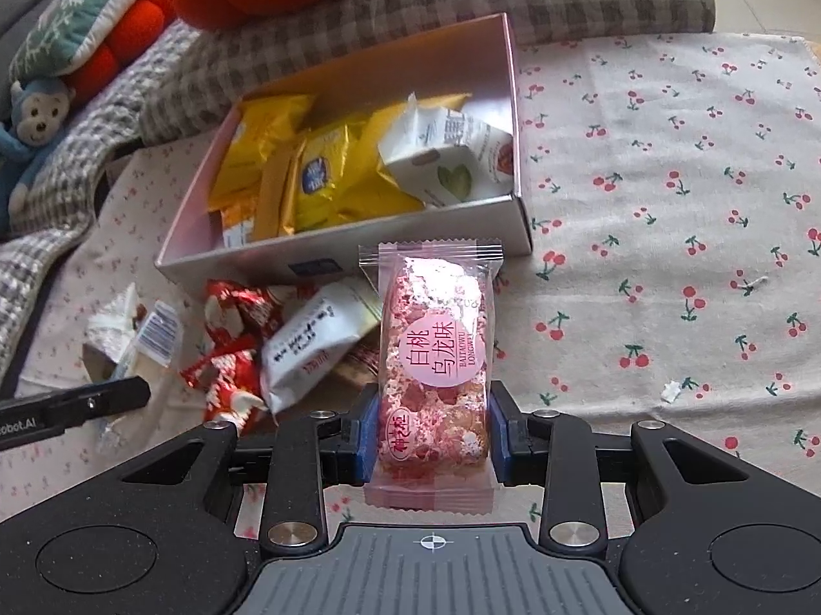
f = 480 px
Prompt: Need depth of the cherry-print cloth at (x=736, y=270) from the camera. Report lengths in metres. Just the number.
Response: 0.209

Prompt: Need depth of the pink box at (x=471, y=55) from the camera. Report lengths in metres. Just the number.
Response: 0.348

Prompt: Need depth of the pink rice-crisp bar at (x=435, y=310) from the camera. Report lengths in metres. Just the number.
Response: 0.137

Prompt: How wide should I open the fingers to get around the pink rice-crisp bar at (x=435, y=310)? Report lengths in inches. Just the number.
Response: 1.1

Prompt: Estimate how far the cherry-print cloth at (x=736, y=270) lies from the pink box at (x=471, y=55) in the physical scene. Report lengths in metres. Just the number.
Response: 0.253

